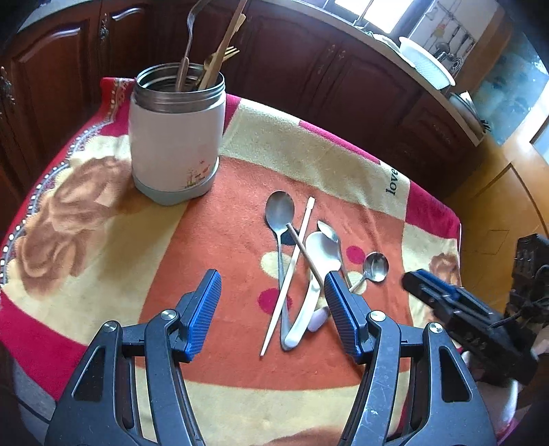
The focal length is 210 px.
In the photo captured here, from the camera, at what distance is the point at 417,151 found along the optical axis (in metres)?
0.869

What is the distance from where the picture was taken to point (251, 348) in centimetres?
17.0

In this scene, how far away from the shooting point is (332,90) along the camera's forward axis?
76.6cm

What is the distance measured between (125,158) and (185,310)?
0.785ft

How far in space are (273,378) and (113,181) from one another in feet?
0.907

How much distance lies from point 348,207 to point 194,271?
0.236m

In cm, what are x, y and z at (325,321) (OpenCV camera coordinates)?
(5.8, 10.4, 20.7)

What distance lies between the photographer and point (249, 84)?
80.8 cm

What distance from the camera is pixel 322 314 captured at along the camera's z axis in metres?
0.206

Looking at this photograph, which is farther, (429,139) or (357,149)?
(429,139)

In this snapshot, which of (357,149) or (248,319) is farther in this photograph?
(357,149)

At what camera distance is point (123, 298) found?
14.9 cm

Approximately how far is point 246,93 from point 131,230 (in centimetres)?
91.2

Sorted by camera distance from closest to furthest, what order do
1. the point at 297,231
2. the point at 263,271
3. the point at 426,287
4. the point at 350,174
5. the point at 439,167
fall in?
1. the point at 426,287
2. the point at 263,271
3. the point at 297,231
4. the point at 350,174
5. the point at 439,167

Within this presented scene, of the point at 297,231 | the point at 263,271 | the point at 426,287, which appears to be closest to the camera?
the point at 426,287

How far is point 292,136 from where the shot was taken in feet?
0.952

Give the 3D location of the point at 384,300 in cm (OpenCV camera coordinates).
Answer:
(15.6, 10.4, 25.0)

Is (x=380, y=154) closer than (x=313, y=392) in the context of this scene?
No

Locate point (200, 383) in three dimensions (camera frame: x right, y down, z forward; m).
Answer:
(-0.061, 0.137, 0.138)

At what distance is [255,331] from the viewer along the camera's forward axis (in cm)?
18.0

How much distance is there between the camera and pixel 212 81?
6.22 inches

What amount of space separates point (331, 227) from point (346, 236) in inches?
1.06

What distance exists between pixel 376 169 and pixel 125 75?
1.021 metres
